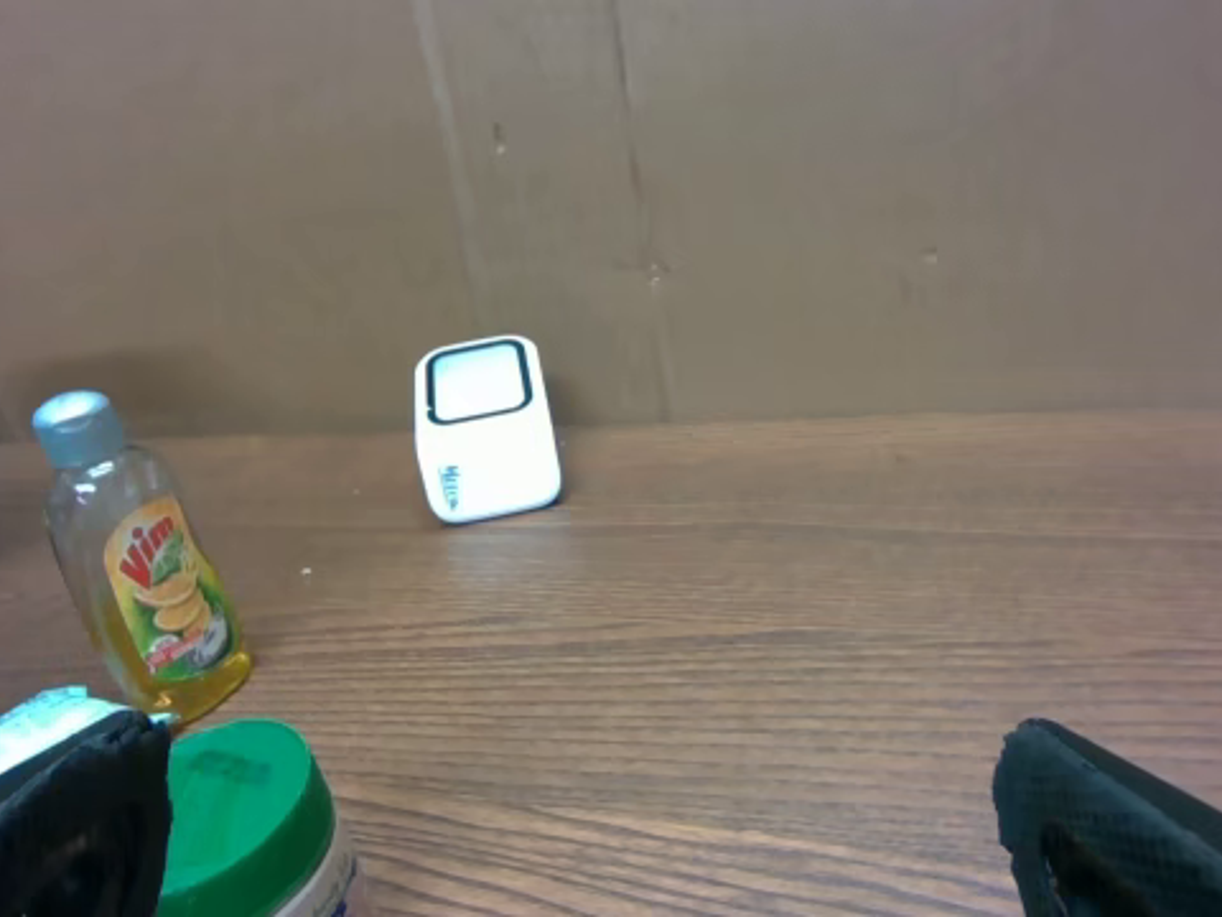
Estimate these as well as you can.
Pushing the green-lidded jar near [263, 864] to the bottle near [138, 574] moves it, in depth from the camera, farther
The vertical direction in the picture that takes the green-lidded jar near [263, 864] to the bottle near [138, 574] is up.
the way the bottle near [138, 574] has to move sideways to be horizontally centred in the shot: right.
